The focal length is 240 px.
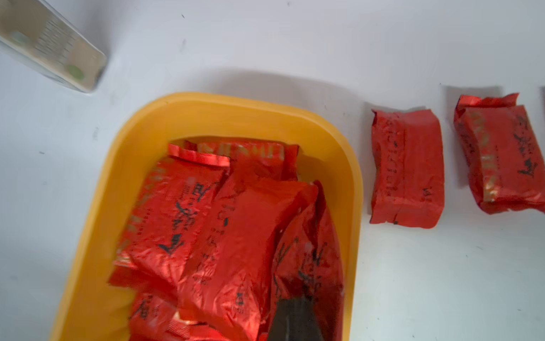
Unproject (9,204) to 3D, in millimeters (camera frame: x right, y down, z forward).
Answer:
(-238, 29, 236)

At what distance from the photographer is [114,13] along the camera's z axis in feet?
0.879

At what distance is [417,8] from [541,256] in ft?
0.779

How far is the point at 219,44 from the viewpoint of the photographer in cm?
24.8

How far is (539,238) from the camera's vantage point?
17.9 centimetres

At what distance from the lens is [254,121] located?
0.565 feet

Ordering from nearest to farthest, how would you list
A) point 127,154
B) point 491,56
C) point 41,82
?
point 127,154, point 491,56, point 41,82

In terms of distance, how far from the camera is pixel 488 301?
174 mm

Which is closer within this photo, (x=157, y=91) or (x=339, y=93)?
(x=339, y=93)

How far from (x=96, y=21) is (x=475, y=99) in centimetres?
37.5

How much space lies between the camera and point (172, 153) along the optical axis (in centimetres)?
19.0

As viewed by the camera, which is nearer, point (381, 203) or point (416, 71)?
point (381, 203)

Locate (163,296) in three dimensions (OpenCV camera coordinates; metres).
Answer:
(-0.069, 0.076, 0.159)

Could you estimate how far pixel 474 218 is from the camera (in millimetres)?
188

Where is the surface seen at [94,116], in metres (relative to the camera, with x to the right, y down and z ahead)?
(-0.170, -0.049, 0.245)

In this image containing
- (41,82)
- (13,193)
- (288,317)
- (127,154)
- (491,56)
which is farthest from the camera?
(41,82)

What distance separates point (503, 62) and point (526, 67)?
2.1 cm

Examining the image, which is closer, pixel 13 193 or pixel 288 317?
pixel 288 317

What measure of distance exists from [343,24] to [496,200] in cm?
20.0

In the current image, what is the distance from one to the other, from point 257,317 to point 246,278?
0.018 metres

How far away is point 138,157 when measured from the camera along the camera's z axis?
176 millimetres

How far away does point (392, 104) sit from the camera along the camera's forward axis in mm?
216

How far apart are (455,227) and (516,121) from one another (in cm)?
9.4
